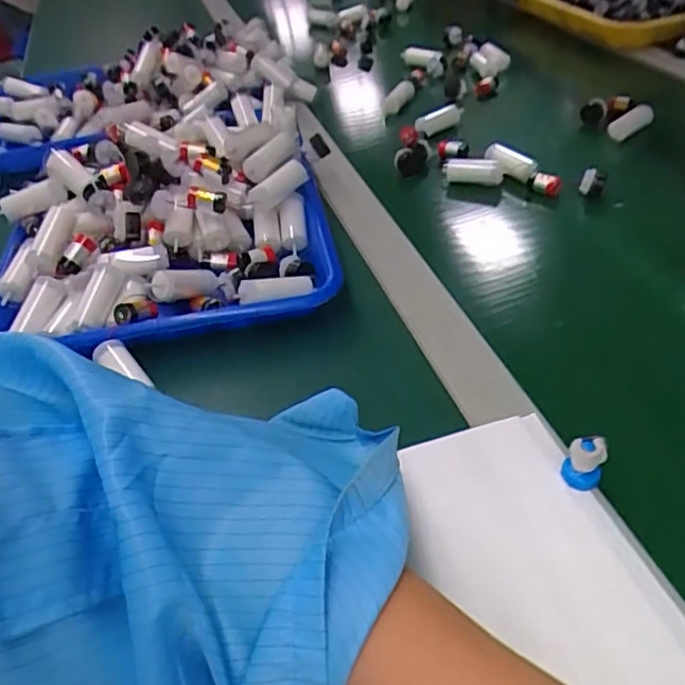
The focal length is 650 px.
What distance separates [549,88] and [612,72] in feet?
0.38

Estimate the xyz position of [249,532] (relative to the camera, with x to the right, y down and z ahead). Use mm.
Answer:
(-35, 71, 243)

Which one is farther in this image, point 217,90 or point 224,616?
point 217,90

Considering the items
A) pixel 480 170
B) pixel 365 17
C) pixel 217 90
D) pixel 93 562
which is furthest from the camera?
pixel 365 17

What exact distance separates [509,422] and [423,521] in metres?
0.07

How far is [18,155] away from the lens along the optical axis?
650mm

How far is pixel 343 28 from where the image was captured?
3.107ft

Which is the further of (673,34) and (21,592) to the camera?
(673,34)

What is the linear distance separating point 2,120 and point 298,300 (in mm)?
468

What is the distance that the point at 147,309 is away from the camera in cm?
42.9

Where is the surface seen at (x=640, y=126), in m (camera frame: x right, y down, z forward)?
(0.294, -0.213, 0.640)

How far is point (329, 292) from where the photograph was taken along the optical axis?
1.420 ft

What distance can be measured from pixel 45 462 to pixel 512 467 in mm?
230

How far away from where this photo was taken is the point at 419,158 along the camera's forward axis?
0.63m

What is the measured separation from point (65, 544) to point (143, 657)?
4.4cm

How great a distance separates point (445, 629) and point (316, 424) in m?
0.15

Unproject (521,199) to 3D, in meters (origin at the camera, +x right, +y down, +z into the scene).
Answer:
(0.162, -0.129, 0.587)

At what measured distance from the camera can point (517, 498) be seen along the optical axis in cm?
33.7

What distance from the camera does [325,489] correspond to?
0.25 m

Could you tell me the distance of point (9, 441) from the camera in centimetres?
22.0

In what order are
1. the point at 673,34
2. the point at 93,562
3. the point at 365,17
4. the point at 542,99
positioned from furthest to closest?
the point at 542,99
the point at 365,17
the point at 673,34
the point at 93,562

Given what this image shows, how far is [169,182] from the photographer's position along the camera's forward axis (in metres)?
0.51

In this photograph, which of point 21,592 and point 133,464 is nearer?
point 21,592
